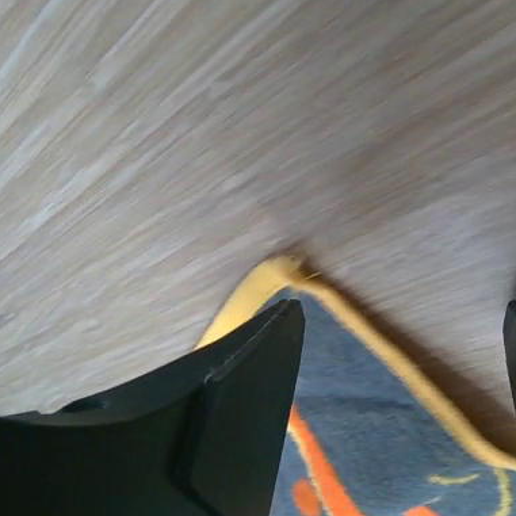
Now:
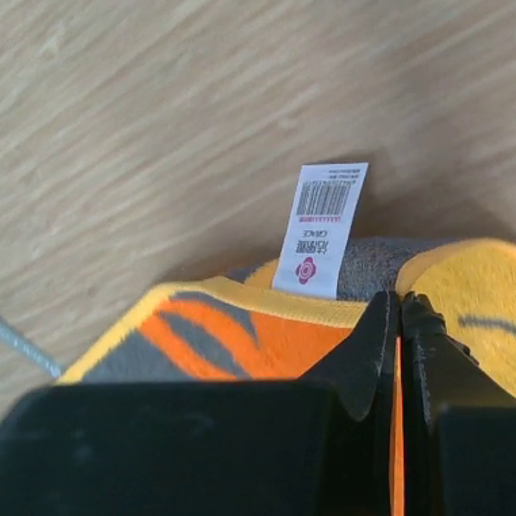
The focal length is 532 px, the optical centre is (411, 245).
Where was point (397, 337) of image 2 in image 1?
on the gripper
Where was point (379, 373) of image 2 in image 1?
on the gripper
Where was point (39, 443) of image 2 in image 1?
on the gripper
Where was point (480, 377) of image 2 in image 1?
on the gripper
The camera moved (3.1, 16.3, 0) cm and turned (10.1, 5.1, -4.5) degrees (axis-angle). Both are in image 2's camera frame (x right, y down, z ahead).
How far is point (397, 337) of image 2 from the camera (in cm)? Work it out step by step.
In image 1: it moves with the camera, so can't triangulate
Depth by eye ~ 11.2 cm
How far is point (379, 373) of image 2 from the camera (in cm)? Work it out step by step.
In image 1: it moves with the camera, so can't triangulate
Depth by eye ~ 9.0 cm
